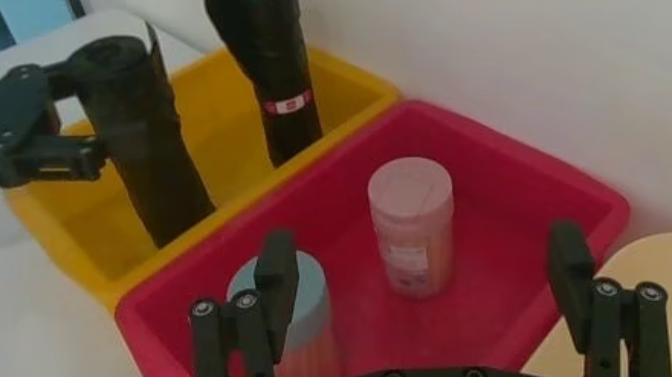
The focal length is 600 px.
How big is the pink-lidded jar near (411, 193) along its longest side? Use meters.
0.086
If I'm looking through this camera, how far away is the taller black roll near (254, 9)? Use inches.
15.1
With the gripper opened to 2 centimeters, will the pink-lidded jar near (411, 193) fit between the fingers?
No
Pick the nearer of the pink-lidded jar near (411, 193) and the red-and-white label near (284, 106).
pink-lidded jar
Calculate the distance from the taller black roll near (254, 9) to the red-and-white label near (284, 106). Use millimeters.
79
